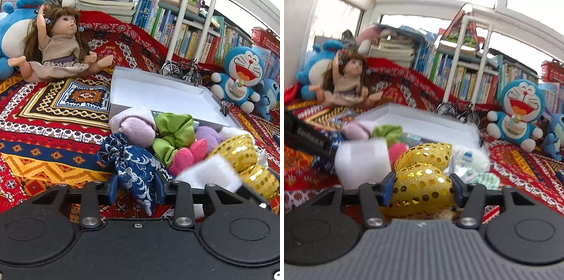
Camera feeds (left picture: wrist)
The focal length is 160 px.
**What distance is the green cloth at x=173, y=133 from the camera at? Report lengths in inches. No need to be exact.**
9 inches

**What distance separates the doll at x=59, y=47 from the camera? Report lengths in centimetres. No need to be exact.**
30 centimetres

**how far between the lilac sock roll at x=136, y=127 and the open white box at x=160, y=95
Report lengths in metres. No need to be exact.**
0.22 metres

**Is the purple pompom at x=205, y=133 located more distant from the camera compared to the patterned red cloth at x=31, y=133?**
yes

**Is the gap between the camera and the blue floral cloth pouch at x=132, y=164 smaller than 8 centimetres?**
no

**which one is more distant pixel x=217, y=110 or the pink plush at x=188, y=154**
pixel x=217, y=110

